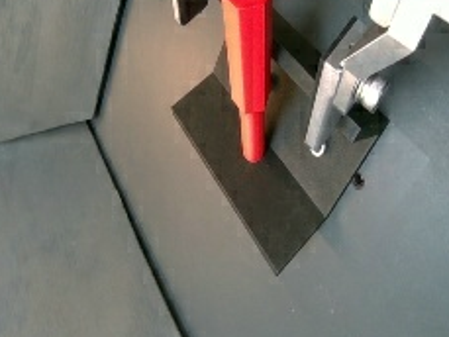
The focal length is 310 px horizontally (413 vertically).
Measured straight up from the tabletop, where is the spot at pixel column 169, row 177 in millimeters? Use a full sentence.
The spot at pixel column 169, row 177 is 0mm above the tabletop.
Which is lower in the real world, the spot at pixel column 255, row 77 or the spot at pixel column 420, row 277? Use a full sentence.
The one that's lower is the spot at pixel column 420, row 277.
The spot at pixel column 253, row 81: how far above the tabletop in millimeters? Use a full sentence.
Relative to the tabletop, the height of the spot at pixel column 253, row 81 is 60mm.
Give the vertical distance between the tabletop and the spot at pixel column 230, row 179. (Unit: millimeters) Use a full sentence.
Measured up from the tabletop, the spot at pixel column 230, row 179 is at 33mm.
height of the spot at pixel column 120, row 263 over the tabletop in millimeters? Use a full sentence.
Measured up from the tabletop, the spot at pixel column 120, row 263 is at 24mm.
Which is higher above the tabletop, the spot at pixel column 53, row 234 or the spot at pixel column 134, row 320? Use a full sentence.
Of the spot at pixel column 53, row 234 and the spot at pixel column 134, row 320, the spot at pixel column 53, row 234 is higher.
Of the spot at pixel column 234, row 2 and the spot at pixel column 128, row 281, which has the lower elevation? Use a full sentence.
The one that's lower is the spot at pixel column 128, row 281.
